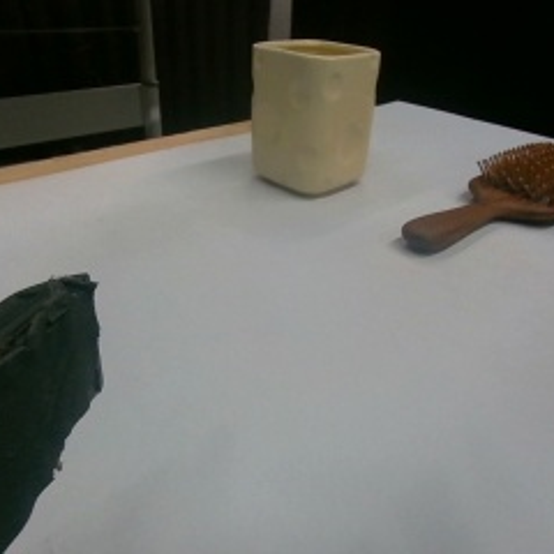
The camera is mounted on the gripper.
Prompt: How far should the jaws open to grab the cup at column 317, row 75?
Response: Looks like 0.099 metres.

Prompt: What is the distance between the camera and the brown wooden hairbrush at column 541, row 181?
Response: The depth is 0.410 metres.

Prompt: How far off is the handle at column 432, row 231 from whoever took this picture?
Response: Around 0.342 metres.

